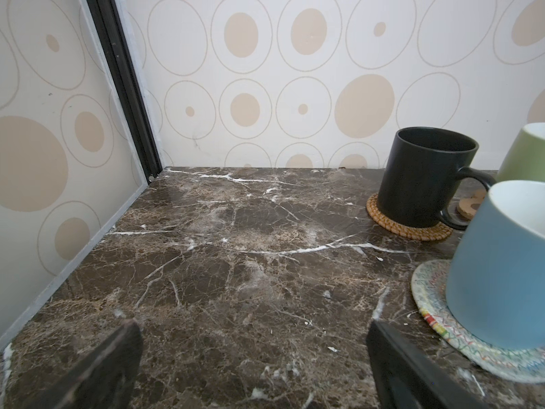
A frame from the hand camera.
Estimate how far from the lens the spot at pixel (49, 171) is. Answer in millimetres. 281 mm
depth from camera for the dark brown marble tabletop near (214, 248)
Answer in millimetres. 284 mm
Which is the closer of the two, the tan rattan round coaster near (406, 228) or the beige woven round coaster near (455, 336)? the beige woven round coaster
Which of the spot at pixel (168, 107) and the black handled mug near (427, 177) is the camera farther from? the spot at pixel (168, 107)
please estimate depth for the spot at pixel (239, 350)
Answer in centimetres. 19.2 cm
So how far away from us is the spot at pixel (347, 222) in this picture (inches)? 12.9 in
